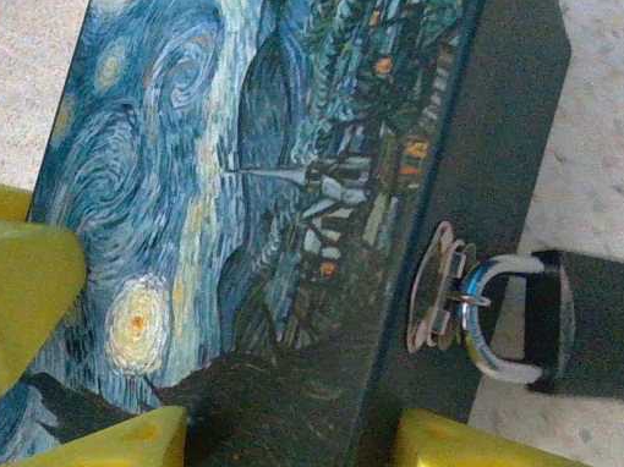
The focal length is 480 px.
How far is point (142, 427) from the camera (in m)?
0.082
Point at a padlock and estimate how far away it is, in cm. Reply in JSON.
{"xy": [594, 344], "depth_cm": 9.9}
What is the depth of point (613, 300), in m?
0.102
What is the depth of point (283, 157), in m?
0.090
